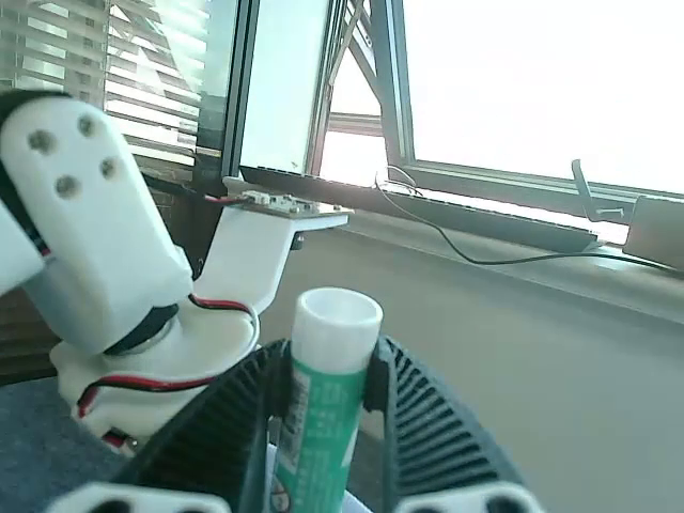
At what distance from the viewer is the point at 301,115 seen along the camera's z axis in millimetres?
802

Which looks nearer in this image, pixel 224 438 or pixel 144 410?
pixel 224 438

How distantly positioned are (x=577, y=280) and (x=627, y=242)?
61 mm

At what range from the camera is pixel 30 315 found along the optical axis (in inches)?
23.20

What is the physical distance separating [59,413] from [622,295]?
56.1cm

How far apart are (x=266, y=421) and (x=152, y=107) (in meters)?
0.658

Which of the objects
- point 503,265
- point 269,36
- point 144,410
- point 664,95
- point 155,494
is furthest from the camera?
point 269,36

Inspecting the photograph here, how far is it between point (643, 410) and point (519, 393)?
0.341 ft

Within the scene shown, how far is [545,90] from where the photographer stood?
2.397ft

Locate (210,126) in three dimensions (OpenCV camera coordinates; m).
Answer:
(-0.212, -0.191, 0.709)

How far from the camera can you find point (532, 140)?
76.7 cm

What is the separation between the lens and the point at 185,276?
143 millimetres

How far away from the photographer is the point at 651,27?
0.617 metres

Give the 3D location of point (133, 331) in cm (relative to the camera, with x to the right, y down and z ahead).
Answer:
(-6.3, 2.1, 13.7)

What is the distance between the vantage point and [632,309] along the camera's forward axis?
0.397 m

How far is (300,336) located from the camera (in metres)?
0.113

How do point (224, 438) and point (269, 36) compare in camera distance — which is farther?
point (269, 36)

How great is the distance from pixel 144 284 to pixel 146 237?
0.013 m

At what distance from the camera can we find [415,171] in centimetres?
91.0

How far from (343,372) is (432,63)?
83.5cm

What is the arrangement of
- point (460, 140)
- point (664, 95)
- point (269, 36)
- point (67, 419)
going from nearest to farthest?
point (67, 419) → point (664, 95) → point (269, 36) → point (460, 140)

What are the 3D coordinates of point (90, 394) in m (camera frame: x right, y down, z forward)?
(-0.073, 0.038, 0.134)

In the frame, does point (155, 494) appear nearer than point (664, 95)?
Yes
